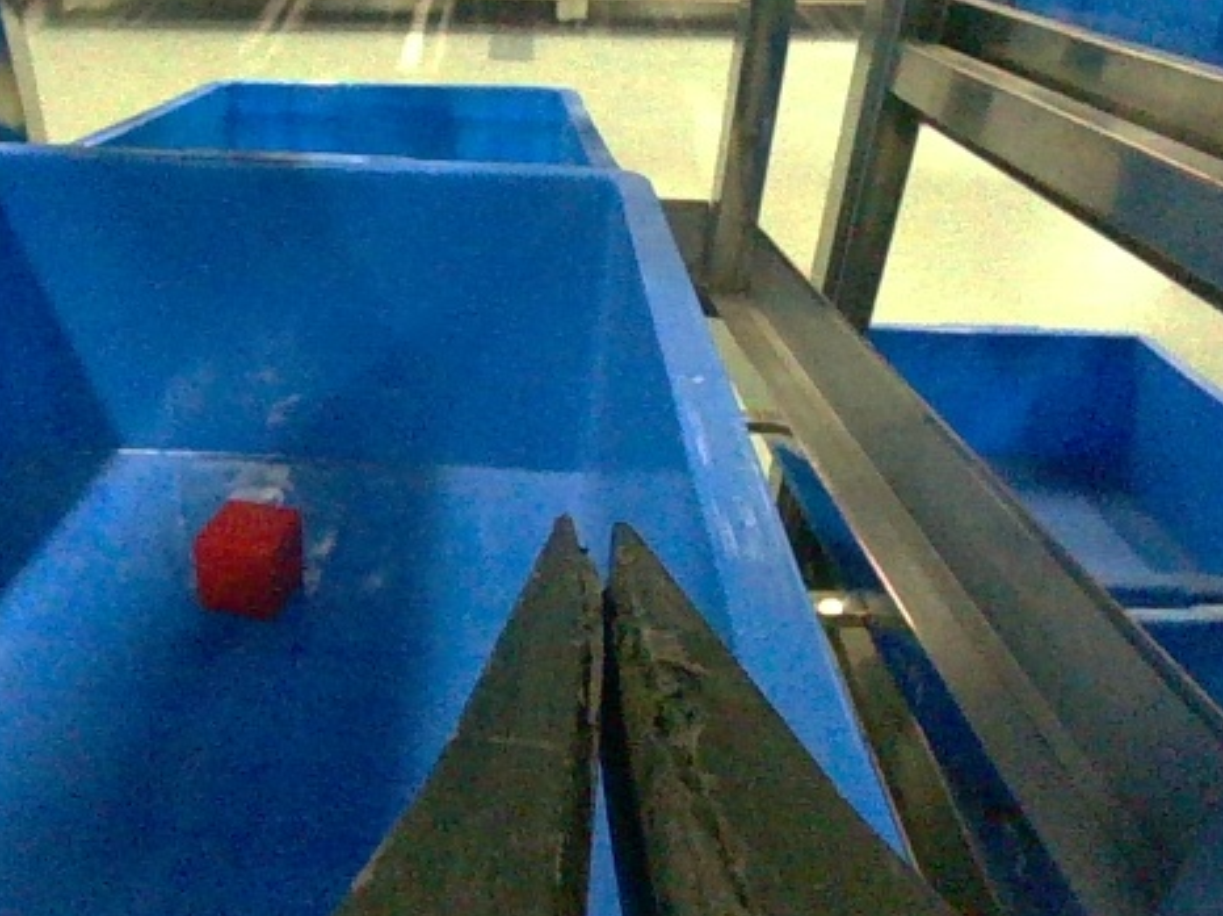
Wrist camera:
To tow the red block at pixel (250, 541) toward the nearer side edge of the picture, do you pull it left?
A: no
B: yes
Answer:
B
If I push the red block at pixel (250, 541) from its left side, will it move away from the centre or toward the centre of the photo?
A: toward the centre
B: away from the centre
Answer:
A
